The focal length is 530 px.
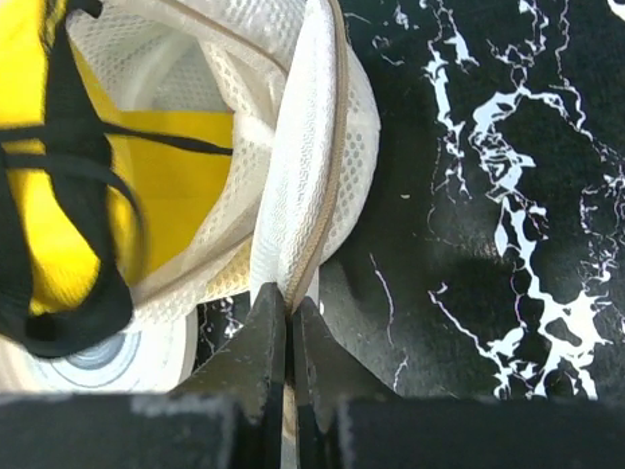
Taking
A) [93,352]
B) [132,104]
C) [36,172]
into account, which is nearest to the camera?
[36,172]

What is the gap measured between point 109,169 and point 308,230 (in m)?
0.06

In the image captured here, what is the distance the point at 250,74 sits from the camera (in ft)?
0.69

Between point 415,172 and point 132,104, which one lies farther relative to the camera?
point 415,172

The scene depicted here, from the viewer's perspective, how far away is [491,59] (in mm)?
281

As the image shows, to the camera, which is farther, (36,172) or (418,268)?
(418,268)

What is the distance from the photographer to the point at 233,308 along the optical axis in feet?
1.09

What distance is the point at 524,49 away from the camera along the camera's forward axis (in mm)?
275

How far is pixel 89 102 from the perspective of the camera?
0.501 ft

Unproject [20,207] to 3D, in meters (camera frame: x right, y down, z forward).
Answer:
(-0.082, -0.008, 0.145)

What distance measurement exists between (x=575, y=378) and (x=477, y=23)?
0.625 feet

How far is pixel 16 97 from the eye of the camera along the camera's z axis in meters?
0.15

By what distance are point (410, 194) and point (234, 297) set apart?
0.416 feet

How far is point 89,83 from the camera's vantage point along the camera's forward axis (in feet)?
0.53

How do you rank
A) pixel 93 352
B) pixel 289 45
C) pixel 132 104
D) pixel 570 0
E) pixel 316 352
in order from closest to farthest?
1. pixel 316 352
2. pixel 289 45
3. pixel 132 104
4. pixel 570 0
5. pixel 93 352

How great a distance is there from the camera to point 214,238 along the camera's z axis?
0.22 metres

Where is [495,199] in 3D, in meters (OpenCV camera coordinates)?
(0.096, -0.018, 0.279)

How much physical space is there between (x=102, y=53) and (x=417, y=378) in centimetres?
22.5

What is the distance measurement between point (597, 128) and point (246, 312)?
22.0 cm

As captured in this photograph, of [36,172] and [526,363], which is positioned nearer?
[36,172]

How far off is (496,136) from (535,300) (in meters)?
0.09

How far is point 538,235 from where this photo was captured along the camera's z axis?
0.27 metres

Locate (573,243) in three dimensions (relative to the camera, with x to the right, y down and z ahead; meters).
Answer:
(0.130, 0.005, 0.265)
